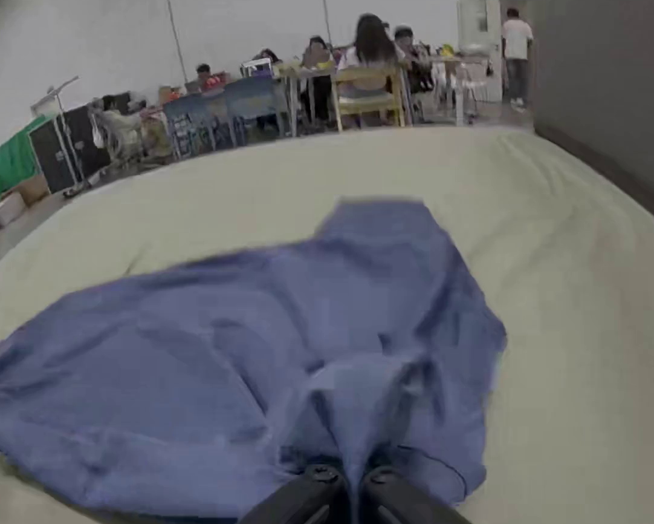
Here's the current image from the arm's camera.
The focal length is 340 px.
Q: Say the depth of point x=487, y=327.
A: ~0.305 m.
Q: Let me check the distance from point x=444, y=183 to point x=150, y=487.
A: ~0.669 m.
Q: Say which is more distant from the camera: point x=427, y=264 or point x=610, y=480.
A: Point x=427, y=264.
Q: Estimate, in the real 3D scene, the distance from point x=394, y=9 to point x=610, y=480.
A: ~6.304 m.
Q: Say the depth of point x=444, y=183.
A: ~0.654 m.
Q: What is the distance between the camera and point x=517, y=501?
A: ~0.174 m.
Q: Which is farther out, point x=394, y=9 or point x=150, y=487?
A: Point x=394, y=9.
